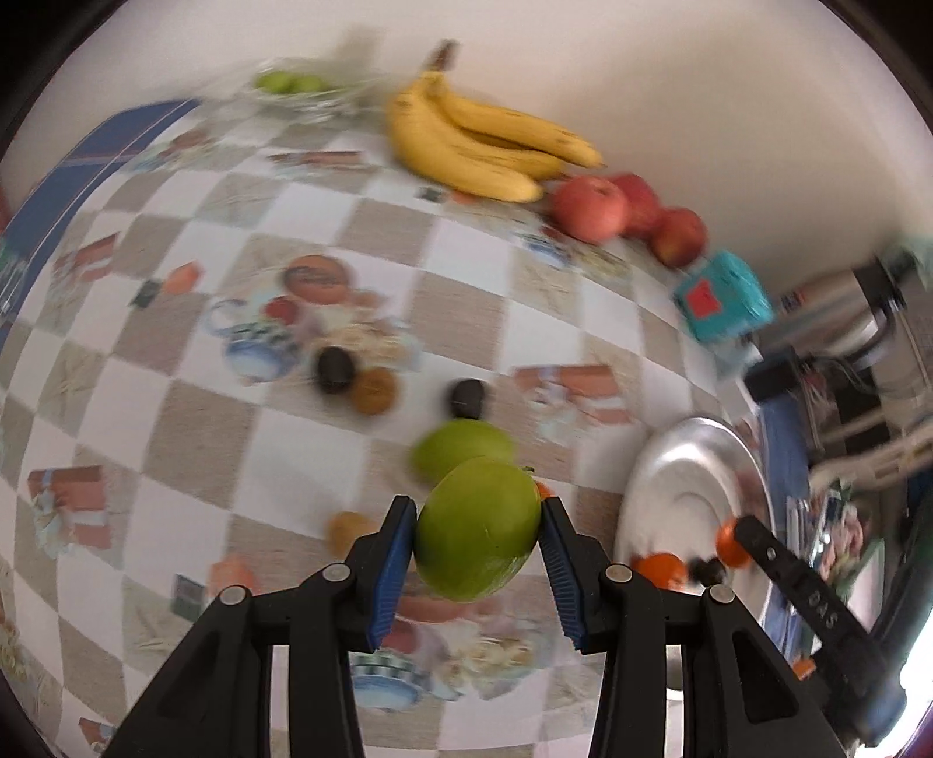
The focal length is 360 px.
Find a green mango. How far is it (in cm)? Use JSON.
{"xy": [479, 534], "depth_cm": 9.7}
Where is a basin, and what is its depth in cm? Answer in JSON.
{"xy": [688, 461], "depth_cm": 26.7}
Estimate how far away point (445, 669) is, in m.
0.161
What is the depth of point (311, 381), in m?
0.191
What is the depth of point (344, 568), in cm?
7.5
